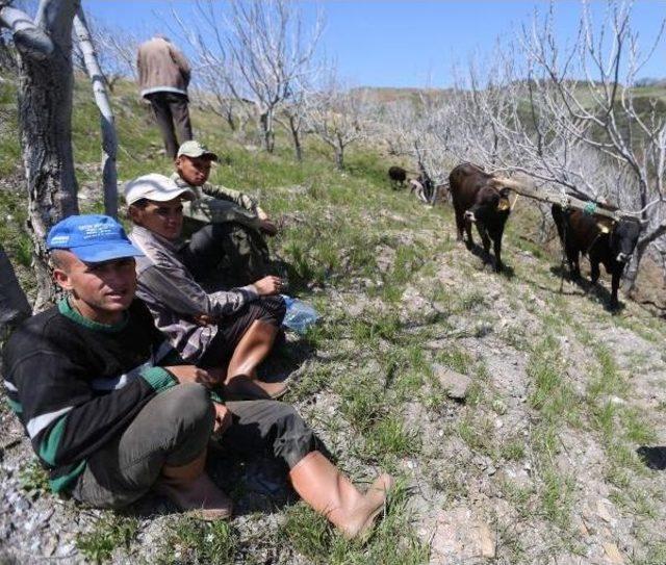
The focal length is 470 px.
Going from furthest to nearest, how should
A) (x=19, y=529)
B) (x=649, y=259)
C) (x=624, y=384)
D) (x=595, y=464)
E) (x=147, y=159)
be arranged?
(x=649, y=259) → (x=147, y=159) → (x=624, y=384) → (x=595, y=464) → (x=19, y=529)

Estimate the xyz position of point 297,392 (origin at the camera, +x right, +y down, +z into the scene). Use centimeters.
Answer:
(-26, 79, 333)

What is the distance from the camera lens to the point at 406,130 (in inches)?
1103

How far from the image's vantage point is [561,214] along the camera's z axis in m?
7.94

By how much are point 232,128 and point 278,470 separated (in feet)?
87.7

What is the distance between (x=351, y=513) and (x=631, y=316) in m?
6.07

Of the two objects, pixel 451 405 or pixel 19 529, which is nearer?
pixel 19 529

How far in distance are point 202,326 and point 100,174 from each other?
4.16 meters

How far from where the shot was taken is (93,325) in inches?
80.7

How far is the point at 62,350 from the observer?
1921 millimetres

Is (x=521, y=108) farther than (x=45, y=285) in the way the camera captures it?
Yes

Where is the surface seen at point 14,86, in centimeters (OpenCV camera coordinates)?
(-532, -326, 779)

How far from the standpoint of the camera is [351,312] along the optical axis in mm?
4469

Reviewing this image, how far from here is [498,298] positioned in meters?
5.55

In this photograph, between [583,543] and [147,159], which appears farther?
[147,159]

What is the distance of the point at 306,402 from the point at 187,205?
6.72 feet

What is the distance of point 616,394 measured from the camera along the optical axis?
164 inches

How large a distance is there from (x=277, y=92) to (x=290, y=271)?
594 inches

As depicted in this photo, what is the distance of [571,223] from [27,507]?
308 inches

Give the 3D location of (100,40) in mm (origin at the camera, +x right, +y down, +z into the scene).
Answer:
(-10946, -11412, 21969)

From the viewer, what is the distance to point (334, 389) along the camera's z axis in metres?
3.41

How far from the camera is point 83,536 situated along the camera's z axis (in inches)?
86.1

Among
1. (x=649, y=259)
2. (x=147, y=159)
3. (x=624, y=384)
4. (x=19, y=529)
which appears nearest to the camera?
(x=19, y=529)
